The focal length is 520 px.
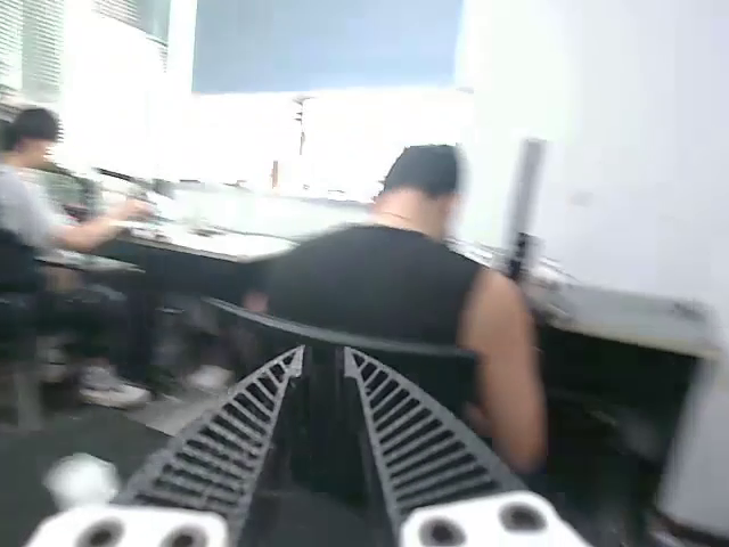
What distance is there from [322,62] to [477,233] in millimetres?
1137

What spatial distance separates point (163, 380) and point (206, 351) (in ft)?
0.870

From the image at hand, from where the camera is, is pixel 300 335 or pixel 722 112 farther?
pixel 722 112

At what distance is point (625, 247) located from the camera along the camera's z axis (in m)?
1.666

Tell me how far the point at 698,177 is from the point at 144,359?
216.9 cm

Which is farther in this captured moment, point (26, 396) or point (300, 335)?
point (26, 396)

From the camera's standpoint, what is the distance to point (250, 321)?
698 millimetres

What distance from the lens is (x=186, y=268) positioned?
2.322m

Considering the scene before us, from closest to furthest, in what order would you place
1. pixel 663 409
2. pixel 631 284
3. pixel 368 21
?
pixel 663 409 < pixel 631 284 < pixel 368 21

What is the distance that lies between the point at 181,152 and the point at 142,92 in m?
0.445

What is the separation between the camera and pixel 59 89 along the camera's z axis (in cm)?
295.4

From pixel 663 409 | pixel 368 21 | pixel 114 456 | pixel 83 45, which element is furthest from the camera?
pixel 83 45

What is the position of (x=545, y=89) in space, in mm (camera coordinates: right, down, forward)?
(628, -596, 1746)

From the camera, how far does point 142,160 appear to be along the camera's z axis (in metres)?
3.363

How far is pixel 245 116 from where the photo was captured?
288.7 cm

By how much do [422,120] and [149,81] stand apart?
204.2cm

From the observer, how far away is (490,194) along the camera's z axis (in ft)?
6.290

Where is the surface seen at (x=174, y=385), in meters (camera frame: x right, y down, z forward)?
(-0.829, 0.538, 2.344)

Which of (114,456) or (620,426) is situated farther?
(620,426)

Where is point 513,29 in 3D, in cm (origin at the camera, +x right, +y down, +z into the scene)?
(53.3, -81.8, 178.6)

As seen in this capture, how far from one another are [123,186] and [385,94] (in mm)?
1664

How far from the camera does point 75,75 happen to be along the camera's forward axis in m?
2.993

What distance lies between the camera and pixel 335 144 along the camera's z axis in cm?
251.2
